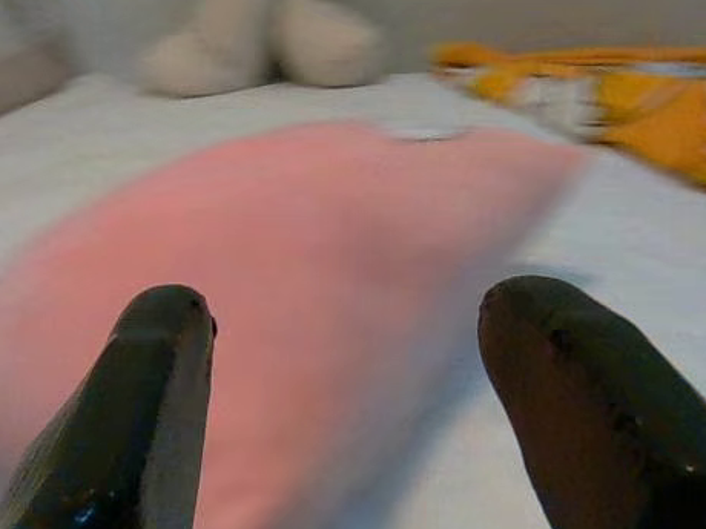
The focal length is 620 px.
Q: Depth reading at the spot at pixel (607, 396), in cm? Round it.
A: 7
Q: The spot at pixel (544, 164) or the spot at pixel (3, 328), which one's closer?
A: spot at pixel (3, 328)
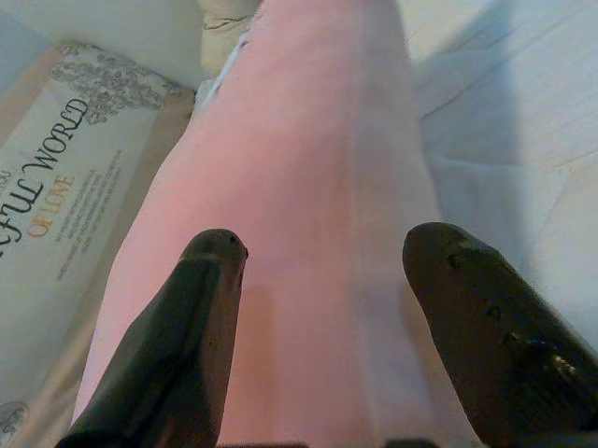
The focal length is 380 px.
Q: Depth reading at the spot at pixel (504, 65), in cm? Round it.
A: 26
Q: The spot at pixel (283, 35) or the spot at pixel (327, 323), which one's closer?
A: spot at pixel (327, 323)
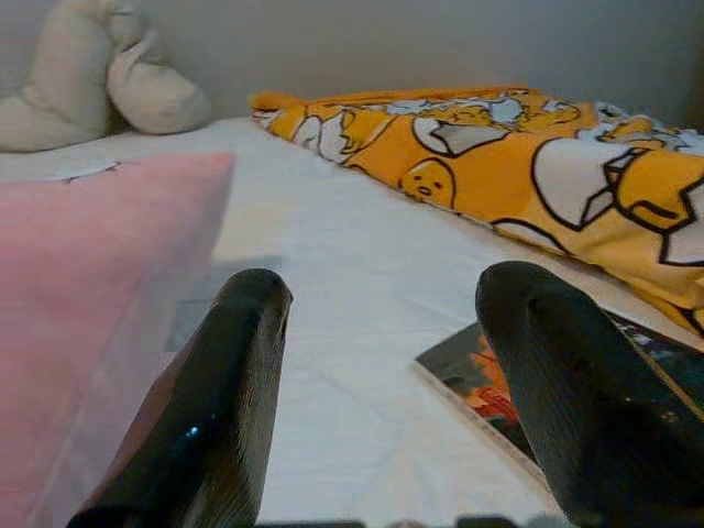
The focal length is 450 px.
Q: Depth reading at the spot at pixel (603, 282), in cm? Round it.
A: 40
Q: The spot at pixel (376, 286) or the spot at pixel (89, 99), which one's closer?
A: spot at pixel (376, 286)
